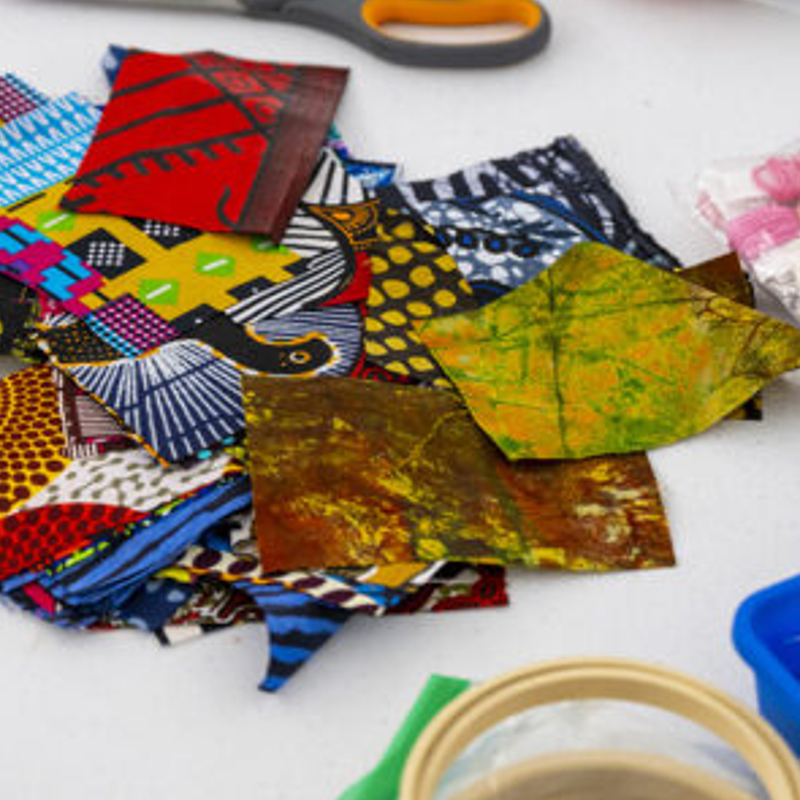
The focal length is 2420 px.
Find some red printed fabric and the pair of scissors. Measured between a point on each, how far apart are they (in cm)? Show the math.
Red printed fabric: pixel (207, 142), depth: about 91.2 cm
Pair of scissors: pixel (370, 1), depth: about 97.3 cm
Offset in the image plane: about 8.5 cm
Depth offset = 97.3 - 91.2 = 6.1 cm
Straight-line distance = sqrt(offset in the image plane^2 + depth offset^2) = sqrt(8.5^2 + 6.1^2) = 10.5 cm
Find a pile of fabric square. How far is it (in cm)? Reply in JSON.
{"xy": [280, 359], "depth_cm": 83.5}
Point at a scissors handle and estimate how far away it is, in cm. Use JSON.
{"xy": [427, 14], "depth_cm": 97.9}
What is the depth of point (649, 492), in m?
0.81
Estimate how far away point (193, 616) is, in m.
0.77
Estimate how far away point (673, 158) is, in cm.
93.5
